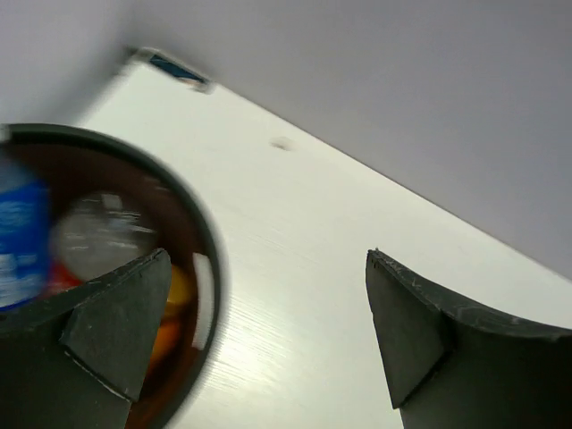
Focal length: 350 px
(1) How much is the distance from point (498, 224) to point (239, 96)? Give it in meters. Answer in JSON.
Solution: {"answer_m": 0.55}
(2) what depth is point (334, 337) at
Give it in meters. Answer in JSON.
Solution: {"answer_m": 0.49}
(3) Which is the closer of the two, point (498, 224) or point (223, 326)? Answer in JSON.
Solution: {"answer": "point (223, 326)"}
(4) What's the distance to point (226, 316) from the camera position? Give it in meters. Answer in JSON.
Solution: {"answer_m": 0.44}
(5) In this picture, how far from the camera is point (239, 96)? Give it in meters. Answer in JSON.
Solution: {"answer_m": 0.60}
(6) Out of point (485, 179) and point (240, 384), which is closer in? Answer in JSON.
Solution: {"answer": "point (240, 384)"}
